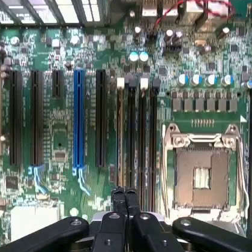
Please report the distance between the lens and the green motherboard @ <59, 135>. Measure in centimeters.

About 22.8 cm.

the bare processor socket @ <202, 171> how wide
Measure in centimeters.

About 4.8 cm.

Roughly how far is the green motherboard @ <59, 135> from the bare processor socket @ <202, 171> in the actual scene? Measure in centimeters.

About 14.0 cm.

